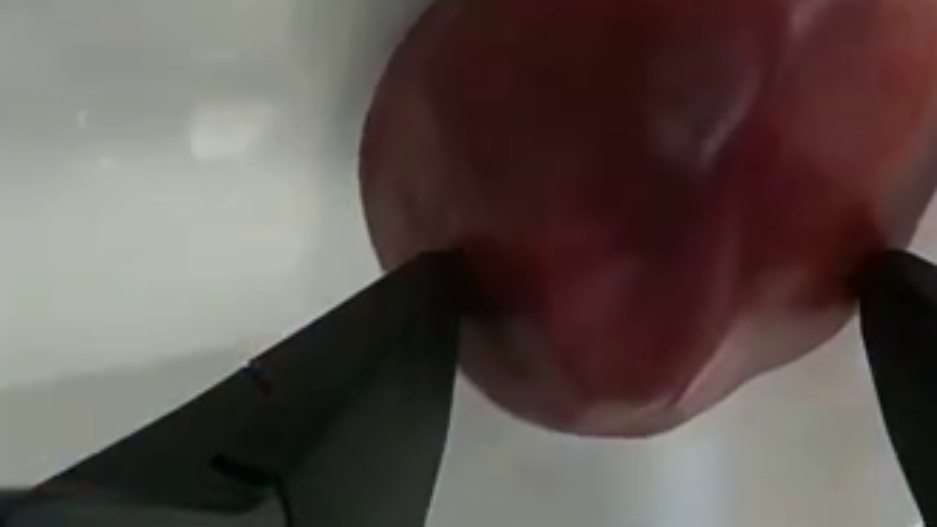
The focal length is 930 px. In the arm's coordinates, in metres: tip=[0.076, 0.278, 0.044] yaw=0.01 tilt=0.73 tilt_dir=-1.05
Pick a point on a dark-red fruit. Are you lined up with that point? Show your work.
Dark-red fruit: at (670, 121)
Spot straight below the gripper: (682, 305)
Gap right in the image ≈ 0.001 m
Gap up in the image ≈ 0.024 m
Image right, in the arm's axes = (cos(yaw), sin(yaw)) = (cos(0.01), sin(0.01)) = (1.000, 0.010)
Image up, in the arm's axes = (-sin(yaw), cos(yaw)) = (-0.010, 1.000)
Move = gap right * image right + gap up * image up = 0.001 * (1.000, 0.010) + 0.024 * (-0.010, 1.000) = (0.001, 0.024) m
Goal = tip + move = (0.076, 0.278) + (0.001, 0.024) = (0.077, 0.302) m
Distance to move = sqrt(0.001^2 + 0.024^2) = 0.024 m
Lined up (within 0.02 m)? 0.024 >= 0.02, so no
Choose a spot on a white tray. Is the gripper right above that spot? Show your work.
White tray: at (29, 4)
Spot straight below the gripper: (682, 305)
Gap right in the image ≈ -0.056 m
Gap up in the image ≈ 0.029 m
Image right, in the arm's axes = (cos(yaw), sin(yaw)) = (cos(0.01), sin(0.01)) = (1.000, 0.010)
Image up, in the arm's axes = (-sin(yaw), cos(yaw)) = (-0.010, 1.000)
Move = gap right * image right + gap up * image up = -0.056 * (1.000, 0.010) + 0.029 * (-0.010, 1.000) = (-0.056, 0.028) m
Goal = tip + move = (0.076, 0.278) + (-0.056, 0.028) = (0.020, 0.306) m
Distance to move = sqrt((-0.056)^2 + 0.028^2) = 0.063 m
Lined up (within 0.02 m)? 0.063 >= 0.02, so no
